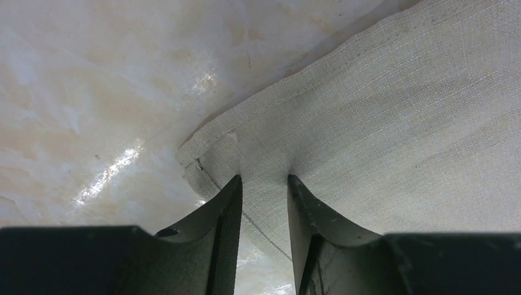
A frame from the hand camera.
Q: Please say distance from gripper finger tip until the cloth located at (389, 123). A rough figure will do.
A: Roughly 7cm
